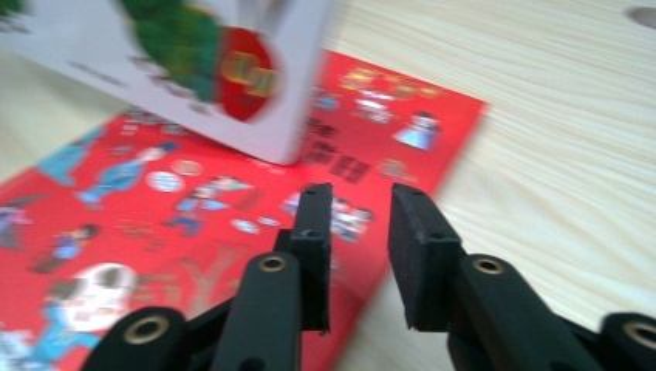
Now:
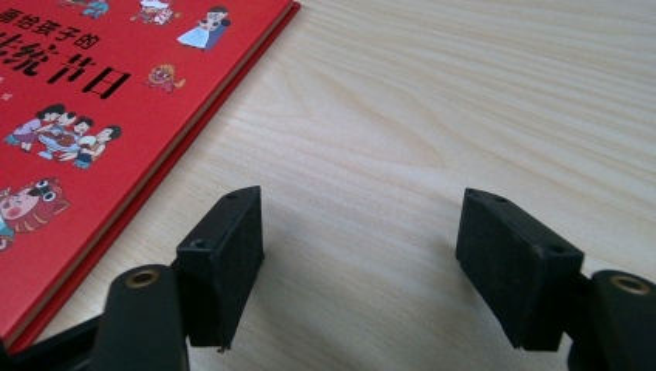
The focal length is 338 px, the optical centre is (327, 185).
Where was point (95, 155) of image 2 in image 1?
[355, 232]
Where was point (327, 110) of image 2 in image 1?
[526, 216]
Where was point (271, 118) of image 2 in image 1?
[479, 216]
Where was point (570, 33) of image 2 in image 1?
out of view
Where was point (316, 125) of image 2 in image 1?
[520, 229]
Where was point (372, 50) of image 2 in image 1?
[555, 163]
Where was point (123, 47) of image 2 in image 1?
[355, 139]
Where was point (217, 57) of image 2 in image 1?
[435, 159]
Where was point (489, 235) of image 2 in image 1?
on the gripper
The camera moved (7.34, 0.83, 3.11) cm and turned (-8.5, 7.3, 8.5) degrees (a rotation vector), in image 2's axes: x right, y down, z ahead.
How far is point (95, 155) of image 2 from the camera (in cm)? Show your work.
Match in image 1: (355, 232)
Lens distortion: small
With the camera's turn undone = (355, 232) rotated by (8.5, -7.3, -8.5) degrees = (315, 180)
Parallax in x = 315 - 95 = 220 px
Pixels from centre = 315 - 327 = -12 px
Depth = (focal length × move right - pixels from centre × move ahead) / parallax = (338 × 7.34 - (-12) × 3.11) / 220 = (2480.92 - (-37.32)) / 220 = 2518.24 / 220 = 11.4 cm
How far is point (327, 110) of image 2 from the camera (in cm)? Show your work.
Match in image 1: (526, 216)
Lens distortion: small
With the camera's turn undone = (526, 216) rotated by (8.5, -7.3, -8.5) degrees = (471, 141)
Parallax in x = 471 - 327 = 144 px
Pixels from centre = 471 - 327 = 144 px
Depth = (focal length × move right - pixels from centre × move ahead) / parallax = (338 × 7.34 - 144 × 3.11) / 144 = (2480.92 - 447.84) / 144 = 2033.08 / 144 = 14.1 cm
